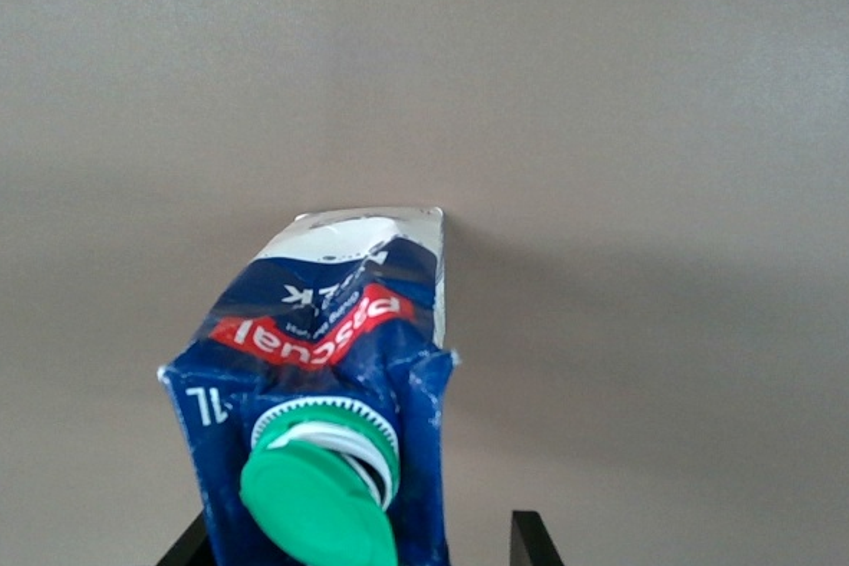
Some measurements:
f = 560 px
From fingertips to the milk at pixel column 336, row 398, what's the distance?
Approximately 7.6 cm.

